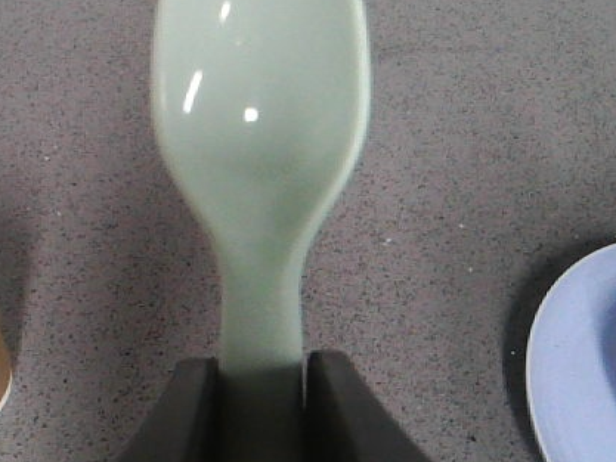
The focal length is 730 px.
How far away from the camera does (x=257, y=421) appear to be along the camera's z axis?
11.2 centimetres

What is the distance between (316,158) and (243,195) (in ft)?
0.059

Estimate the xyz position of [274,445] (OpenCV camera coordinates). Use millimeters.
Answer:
(-5, 32, 111)

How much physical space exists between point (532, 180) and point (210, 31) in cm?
42.6

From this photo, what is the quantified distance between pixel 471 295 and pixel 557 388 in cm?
7.7

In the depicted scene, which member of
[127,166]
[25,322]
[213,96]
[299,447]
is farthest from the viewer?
[127,166]

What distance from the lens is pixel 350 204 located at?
514 millimetres

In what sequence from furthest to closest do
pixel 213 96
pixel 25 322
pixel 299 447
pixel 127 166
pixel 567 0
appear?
pixel 567 0
pixel 127 166
pixel 25 322
pixel 213 96
pixel 299 447

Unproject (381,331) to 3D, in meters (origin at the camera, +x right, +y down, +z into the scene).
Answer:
(0.047, 0.064, 0.473)

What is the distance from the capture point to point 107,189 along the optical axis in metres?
0.495

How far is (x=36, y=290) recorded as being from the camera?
1.491 ft

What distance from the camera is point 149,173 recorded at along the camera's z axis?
0.505 meters

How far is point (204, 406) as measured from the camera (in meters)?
0.098

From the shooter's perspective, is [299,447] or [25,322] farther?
[25,322]

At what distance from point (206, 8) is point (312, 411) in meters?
0.089

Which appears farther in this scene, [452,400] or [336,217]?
[336,217]

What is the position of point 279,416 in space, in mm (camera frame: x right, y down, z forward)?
(-4, 28, 112)

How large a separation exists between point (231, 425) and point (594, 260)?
0.423 meters

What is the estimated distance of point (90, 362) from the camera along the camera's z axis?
438 millimetres

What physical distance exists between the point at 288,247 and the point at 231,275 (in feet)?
0.035

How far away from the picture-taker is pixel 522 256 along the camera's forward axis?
1.679ft

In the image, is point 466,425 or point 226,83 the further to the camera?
point 466,425

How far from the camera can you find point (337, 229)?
0.504 metres
